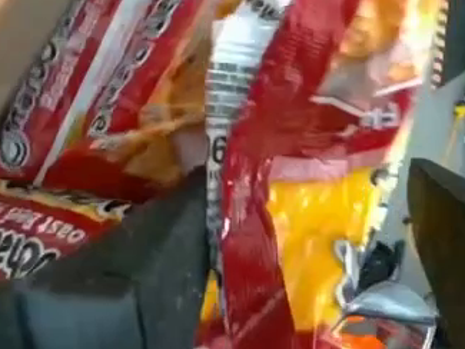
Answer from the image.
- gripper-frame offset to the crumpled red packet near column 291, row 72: left by 0.005 m, then up by 0.031 m, then back by 0.006 m
